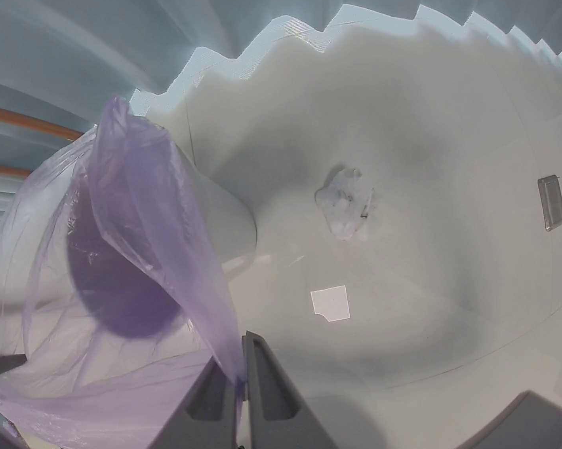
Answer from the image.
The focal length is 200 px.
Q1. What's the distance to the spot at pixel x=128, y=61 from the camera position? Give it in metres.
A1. 0.28 meters

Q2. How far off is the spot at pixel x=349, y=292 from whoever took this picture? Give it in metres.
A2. 0.36 meters

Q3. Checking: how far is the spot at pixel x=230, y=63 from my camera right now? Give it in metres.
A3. 0.42 meters

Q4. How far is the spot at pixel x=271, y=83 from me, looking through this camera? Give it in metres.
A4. 0.40 meters

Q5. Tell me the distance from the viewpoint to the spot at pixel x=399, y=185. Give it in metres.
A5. 0.35 meters

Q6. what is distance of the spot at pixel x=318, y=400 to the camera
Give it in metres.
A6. 0.34 meters

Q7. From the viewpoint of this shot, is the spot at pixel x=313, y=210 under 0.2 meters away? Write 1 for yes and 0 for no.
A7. 0

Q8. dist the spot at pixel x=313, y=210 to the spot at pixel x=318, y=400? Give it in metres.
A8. 0.39 meters

